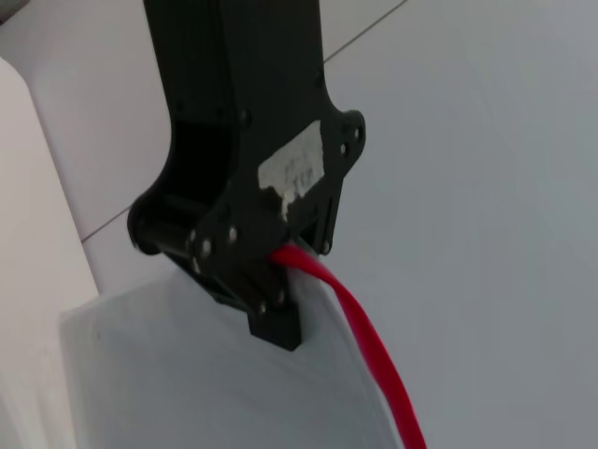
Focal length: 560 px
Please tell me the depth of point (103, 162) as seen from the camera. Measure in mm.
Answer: 613 mm.
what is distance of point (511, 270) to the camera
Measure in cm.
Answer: 42.6 cm.
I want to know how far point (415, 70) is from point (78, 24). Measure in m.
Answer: 0.418 m.
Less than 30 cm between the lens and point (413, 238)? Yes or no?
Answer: No.
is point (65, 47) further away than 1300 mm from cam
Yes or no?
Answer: No.
